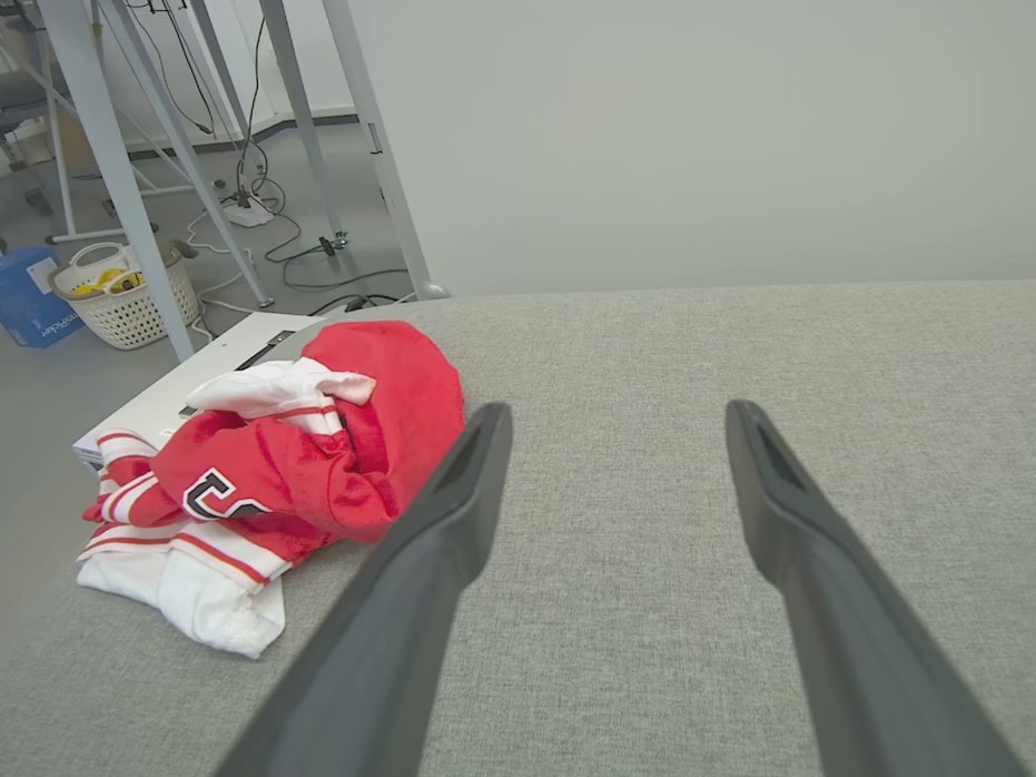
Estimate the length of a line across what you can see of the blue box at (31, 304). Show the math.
True size ≈ 21.5 cm
Opposite edges: (5, 253), (51, 344)
Apparent size = √((51 − 5)² + (344 − 253)²) = 102 px
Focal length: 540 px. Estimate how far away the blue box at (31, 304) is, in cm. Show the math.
Distance from the camera = focal length × true size / apparent size = 540 × 21.5 / 102 = 113.8 cm
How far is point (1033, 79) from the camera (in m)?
0.50
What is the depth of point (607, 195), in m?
0.64
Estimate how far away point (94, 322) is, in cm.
112.7
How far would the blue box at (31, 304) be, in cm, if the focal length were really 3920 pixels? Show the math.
Distance from the camera = focal length × true size / apparent size = 3920 × 21.5 / 102 = 826.3 cm
